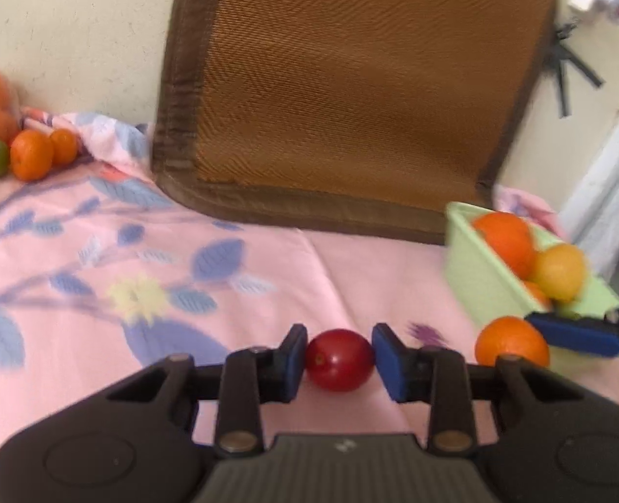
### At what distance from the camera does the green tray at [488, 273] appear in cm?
22.4

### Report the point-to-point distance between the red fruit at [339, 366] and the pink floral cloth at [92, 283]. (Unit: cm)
12.7

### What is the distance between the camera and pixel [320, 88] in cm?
29.0

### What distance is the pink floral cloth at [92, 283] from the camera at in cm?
15.9

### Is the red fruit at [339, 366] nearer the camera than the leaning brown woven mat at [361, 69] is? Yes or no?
yes

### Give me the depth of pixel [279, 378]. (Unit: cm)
9.9

